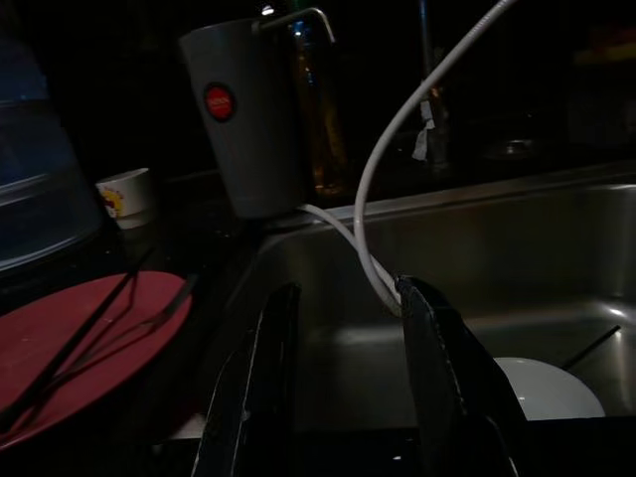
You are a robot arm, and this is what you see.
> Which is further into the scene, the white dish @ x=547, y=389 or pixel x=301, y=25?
Pixel x=301, y=25 is the farther one.
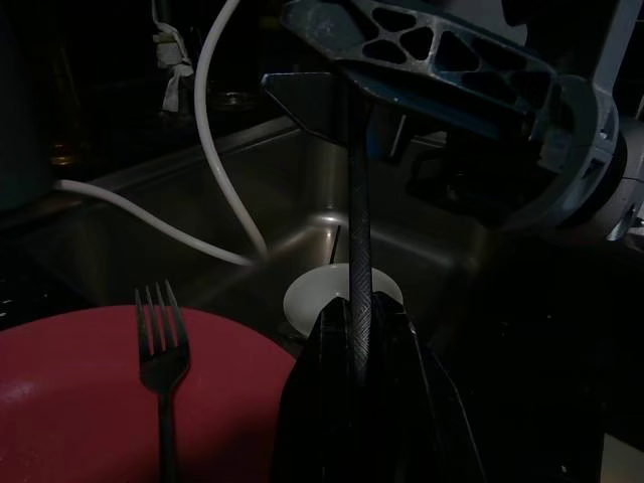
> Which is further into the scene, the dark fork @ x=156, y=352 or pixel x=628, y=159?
The dark fork @ x=156, y=352 is the farther one.
